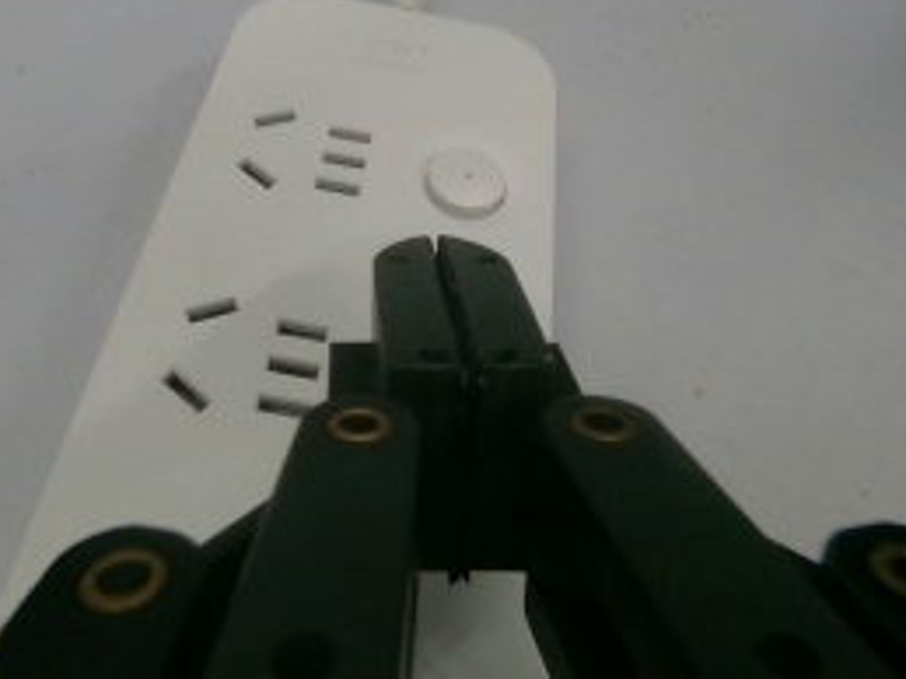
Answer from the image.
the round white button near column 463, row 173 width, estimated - 1.4 cm
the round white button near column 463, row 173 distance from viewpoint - 13.2 cm
